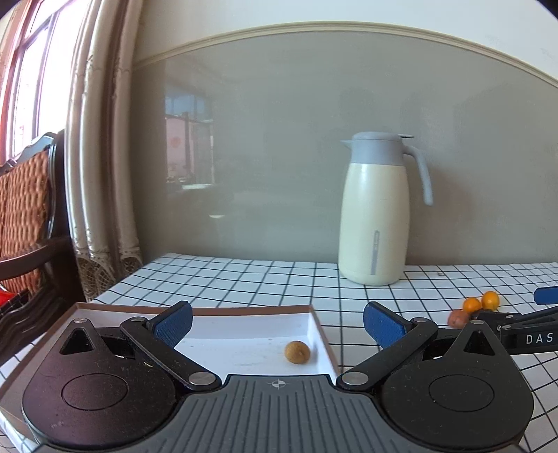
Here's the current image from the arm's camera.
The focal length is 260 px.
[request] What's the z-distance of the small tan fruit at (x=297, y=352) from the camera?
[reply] 0.261 m
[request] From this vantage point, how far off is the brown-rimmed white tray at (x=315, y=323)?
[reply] 0.283 m
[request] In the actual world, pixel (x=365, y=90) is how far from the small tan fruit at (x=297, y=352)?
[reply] 0.529 m
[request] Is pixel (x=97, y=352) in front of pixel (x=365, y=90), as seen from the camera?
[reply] Yes
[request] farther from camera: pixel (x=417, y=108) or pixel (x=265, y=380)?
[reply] Pixel (x=417, y=108)
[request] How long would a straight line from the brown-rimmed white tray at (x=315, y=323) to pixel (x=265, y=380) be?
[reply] 0.234 m
